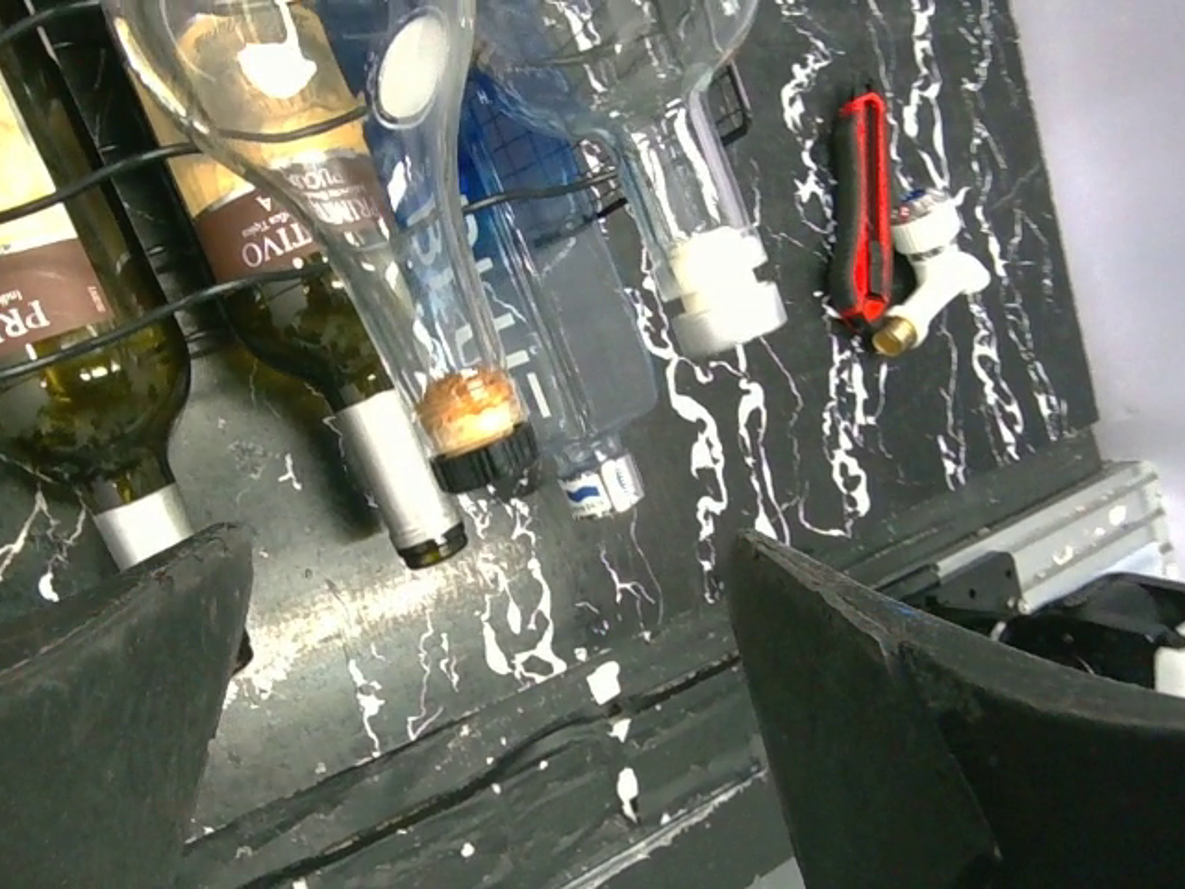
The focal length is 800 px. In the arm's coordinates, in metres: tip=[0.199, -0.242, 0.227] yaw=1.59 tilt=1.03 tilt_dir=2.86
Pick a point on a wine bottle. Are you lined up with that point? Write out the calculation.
Wine bottle: pixel (297, 325)
Spot straight below the gripper: (274, 531)
Gap right in the image ≈ -0.006 m, ignoring height (the point only appears right of the landing spot because of the viewpoint)
Gap up in the image ≈ 0.073 m
Image right, in the arm's axes = (cos(yaw), sin(yaw)) = (cos(1.59), sin(1.59)) = (-0.019, 1.000)
Image up, in the arm's axes = (-sin(yaw), cos(yaw)) = (-1.000, -0.019)
Move = gap right × image right + gap up × image up = -0.006 × (-0.019, 1.000) + 0.073 × (-1.000, -0.019) = (-0.073, -0.007) m
Target = tip + move = (0.199, -0.242) + (-0.073, -0.007) = (0.126, -0.249) m
Distance to move = √((-0.073)² + (-0.007)²) = 0.073 m
Lined up (within 0.02 m)? 0.073 ≥ 0.02, so no
